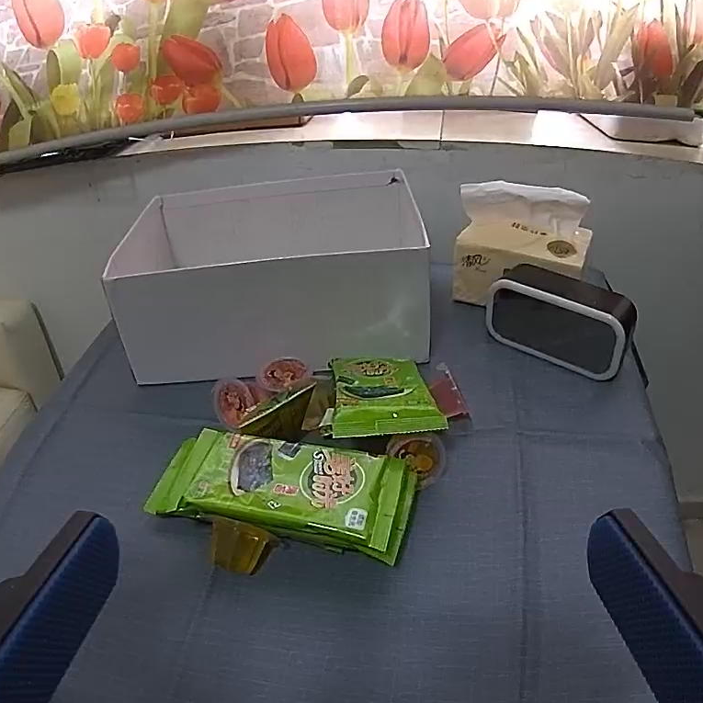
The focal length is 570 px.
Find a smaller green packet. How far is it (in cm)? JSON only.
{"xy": [381, 396], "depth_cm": 41.7}
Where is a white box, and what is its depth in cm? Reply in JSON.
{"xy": [228, 279], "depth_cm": 46.5}
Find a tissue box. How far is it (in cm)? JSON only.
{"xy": [488, 251], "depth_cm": 55.1}
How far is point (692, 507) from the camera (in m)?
0.97
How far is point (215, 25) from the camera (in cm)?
61.1
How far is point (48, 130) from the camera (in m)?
0.70
